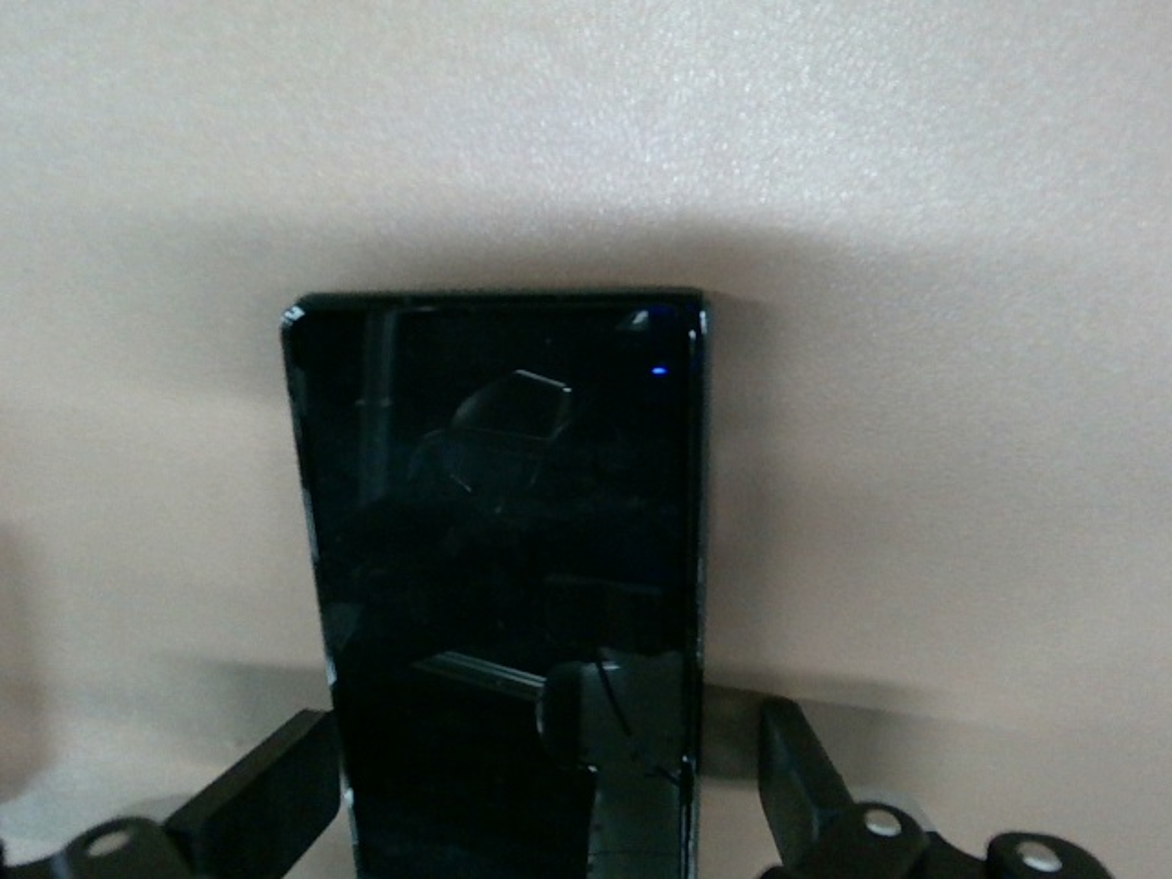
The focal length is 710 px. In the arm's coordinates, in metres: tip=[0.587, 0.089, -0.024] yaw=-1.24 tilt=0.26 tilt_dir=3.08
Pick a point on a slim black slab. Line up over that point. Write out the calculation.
Slim black slab: pixel (493, 566)
Spot straight below the gripper: (547, 715)
Gap right in the image ~ -0.004 m
Gap up in the image ~ 0.052 m
Image right, in the arm's axes = (cos(yaw), sin(yaw)) = (cos(-1.24), sin(-1.24)) = (0.325, -0.946)
Image up, in the arm's axes = (-sin(yaw), cos(yaw)) = (0.946, 0.325)
Move = gap right * image right + gap up * image up = -0.004 * (0.325, -0.946) + 0.052 * (0.946, 0.325) = (0.048, 0.021) m
Target = tip + move = (0.587, 0.089) + (0.048, 0.021) = (0.635, 0.110) m
Distance to move = sqrt(0.048**2 + 0.021**2) = 0.052 m
Already lined up (within 0.02 m)? 0.052 >= 0.02, so no
